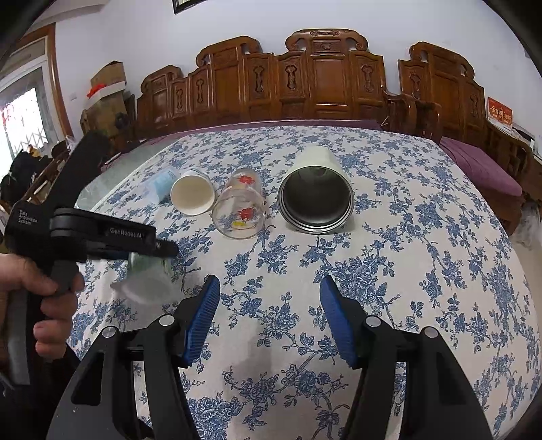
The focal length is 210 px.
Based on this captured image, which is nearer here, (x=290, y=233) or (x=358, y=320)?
(x=358, y=320)

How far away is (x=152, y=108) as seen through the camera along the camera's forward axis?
1.470m

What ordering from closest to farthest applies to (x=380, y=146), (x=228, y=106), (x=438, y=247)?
(x=438, y=247)
(x=380, y=146)
(x=228, y=106)

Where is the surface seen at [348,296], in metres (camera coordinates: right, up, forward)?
(0.078, -0.068, 0.190)

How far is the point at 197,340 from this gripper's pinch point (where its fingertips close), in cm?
6.3

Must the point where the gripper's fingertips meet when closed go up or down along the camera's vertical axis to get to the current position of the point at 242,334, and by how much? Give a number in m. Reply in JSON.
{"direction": "down", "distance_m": 0.063}

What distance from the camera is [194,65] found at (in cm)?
120.7

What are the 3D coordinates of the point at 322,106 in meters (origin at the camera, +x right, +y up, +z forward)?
(0.328, 0.753, 1.105)

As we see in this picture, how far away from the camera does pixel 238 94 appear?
1.229 metres

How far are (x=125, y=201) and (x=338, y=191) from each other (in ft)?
1.560

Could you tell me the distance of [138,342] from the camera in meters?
0.064

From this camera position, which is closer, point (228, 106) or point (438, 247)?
point (438, 247)

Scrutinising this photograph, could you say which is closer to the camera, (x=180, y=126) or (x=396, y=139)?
(x=396, y=139)

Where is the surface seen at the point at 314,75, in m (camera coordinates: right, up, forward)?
(0.276, 0.950, 1.025)

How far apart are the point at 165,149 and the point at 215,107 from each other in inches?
33.54

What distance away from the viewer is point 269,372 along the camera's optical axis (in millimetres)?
146

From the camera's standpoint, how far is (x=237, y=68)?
3.709 feet

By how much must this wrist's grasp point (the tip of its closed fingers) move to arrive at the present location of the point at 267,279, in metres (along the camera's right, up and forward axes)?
(-0.004, -0.019, 0.092)

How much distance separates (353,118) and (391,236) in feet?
3.724

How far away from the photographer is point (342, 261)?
225mm

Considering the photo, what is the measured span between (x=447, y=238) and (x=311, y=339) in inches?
9.36

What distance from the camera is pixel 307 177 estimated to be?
0.243 m

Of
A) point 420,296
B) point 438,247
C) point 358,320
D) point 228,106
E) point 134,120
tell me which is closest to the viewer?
point 358,320

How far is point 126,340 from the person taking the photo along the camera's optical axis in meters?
0.064

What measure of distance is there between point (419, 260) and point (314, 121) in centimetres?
110.2

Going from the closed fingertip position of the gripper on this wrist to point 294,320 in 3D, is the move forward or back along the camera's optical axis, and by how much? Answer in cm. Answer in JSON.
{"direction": "forward", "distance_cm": 5.2}

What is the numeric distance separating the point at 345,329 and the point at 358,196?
27.7 centimetres
